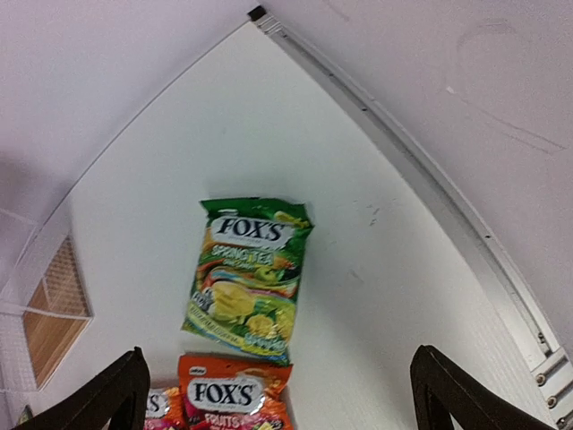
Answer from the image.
| range to the spot at (253, 316) | 0.29 m. |
| point-to-point distance the spot at (506, 193)–the spot at (158, 169) | 0.44 m. |
| depth at the spot at (158, 169) | 0.45 m. |
| real distance the spot at (253, 316) to the spot at (433, 252) | 0.18 m. |
